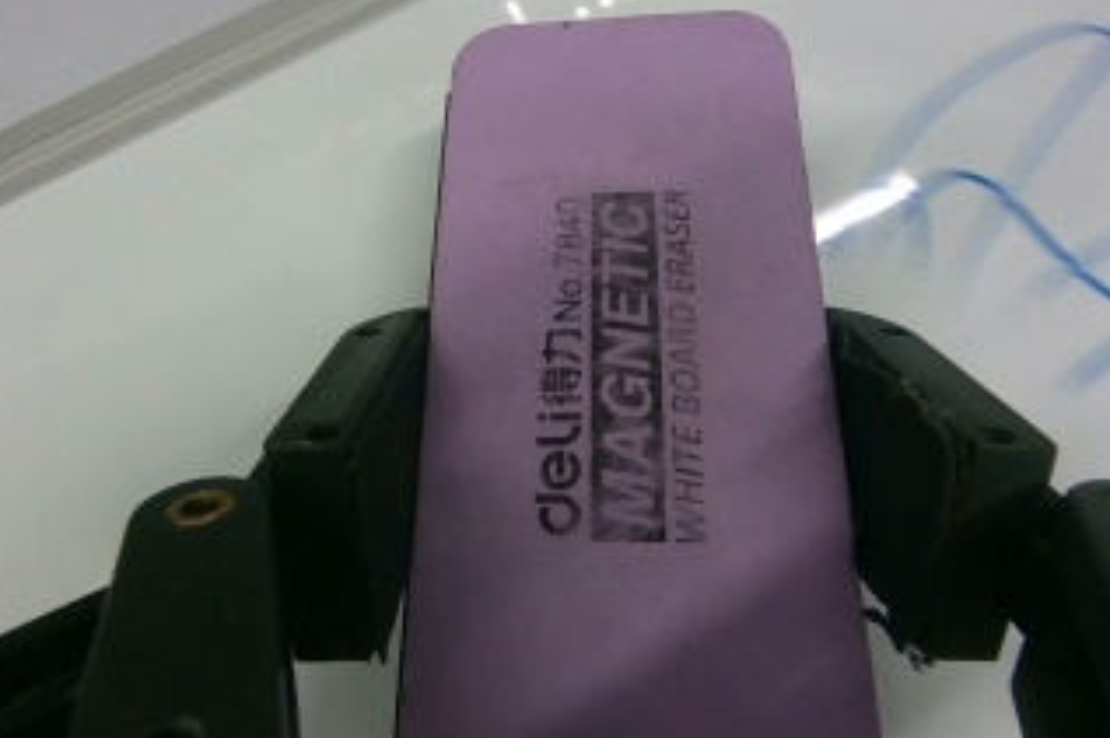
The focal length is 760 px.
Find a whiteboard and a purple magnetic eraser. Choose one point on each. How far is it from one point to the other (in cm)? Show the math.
Whiteboard: at (57, 369), depth ~ 13.5 cm
Purple magnetic eraser: at (635, 631), depth ~ 7.6 cm
Offset across the image ~ 10.0 cm
Depth offset = 13.5 - 7.6 = 5.9 cm
Total distance = sqrt(offset across the image**2 + depth offset**2) = sqrt(10.0**2 + 5.9**2) = 11.6 cm
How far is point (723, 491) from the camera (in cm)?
8.0
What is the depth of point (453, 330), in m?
0.089
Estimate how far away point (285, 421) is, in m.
0.071
